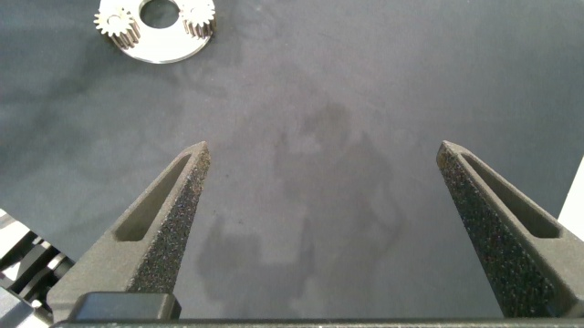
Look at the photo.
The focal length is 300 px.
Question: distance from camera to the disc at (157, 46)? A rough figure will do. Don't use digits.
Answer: thirty-seven centimetres

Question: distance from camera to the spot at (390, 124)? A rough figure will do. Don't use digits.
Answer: forty-one centimetres

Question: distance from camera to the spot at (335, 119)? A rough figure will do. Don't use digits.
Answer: forty centimetres

